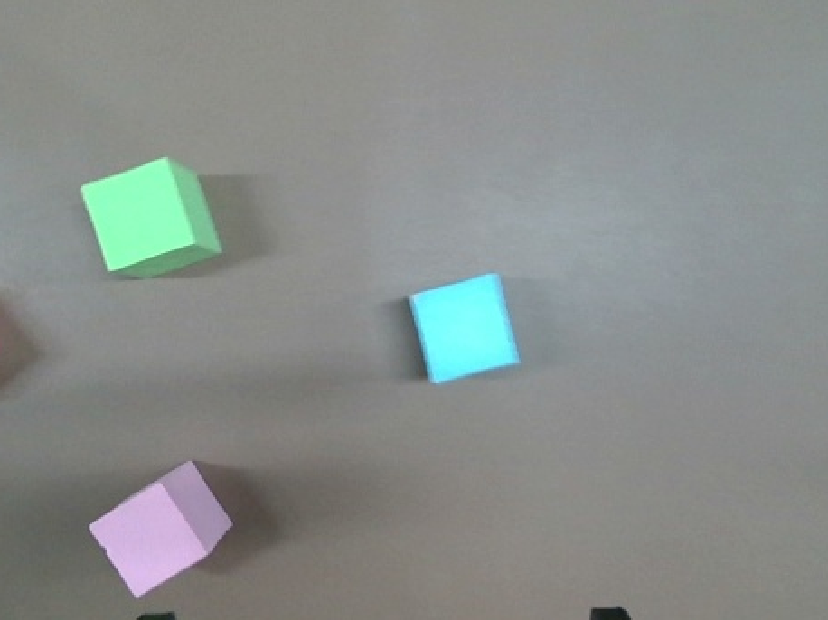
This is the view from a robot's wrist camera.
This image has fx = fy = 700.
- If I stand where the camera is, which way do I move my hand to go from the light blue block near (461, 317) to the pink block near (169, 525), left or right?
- Left
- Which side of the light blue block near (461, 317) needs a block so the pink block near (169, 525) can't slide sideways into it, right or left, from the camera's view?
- Left
